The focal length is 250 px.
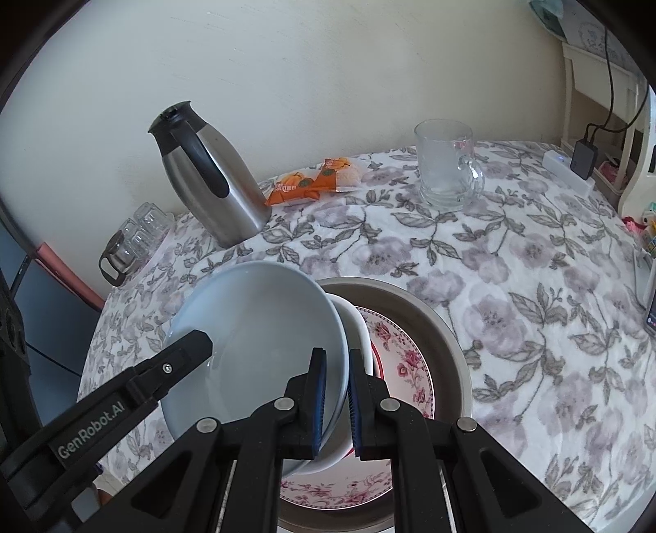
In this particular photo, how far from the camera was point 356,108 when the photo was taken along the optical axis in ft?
1.394

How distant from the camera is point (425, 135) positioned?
27.0 centimetres

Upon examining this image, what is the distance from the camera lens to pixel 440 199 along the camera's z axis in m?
0.321

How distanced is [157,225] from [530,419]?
0.824 metres

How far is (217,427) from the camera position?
63mm

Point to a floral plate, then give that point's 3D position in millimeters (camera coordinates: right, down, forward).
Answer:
(402, 357), at (58, 57, 200)

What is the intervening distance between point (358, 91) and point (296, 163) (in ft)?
0.743

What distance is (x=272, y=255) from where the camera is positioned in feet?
1.237

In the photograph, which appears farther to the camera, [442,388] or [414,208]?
[414,208]

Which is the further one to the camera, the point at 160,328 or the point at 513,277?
the point at 160,328

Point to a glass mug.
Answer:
(445,164)

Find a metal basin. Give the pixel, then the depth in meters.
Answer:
[443,328], 0.186 meters

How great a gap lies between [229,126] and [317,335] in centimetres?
55.5

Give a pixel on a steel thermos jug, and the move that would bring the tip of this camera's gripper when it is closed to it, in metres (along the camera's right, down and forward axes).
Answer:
[209, 185], offset (-0.168, -0.178, 0.164)

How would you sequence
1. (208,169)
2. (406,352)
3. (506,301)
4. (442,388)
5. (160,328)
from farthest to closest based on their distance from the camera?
(160,328), (208,169), (506,301), (406,352), (442,388)

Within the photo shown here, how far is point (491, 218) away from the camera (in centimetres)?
29.6

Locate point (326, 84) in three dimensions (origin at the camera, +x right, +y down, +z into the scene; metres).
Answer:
(-0.013, -0.408, 0.380)

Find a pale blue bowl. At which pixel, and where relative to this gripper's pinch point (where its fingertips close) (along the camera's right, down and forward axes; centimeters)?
(263, 320), offset (-4.3, -1.8, 1.8)

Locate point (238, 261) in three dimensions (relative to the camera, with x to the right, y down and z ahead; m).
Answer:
(-0.157, -0.046, 0.397)

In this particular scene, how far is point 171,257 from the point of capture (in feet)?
1.665

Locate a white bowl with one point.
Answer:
(357, 328)

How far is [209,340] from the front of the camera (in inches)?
5.34

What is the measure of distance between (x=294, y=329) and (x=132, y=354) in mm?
464
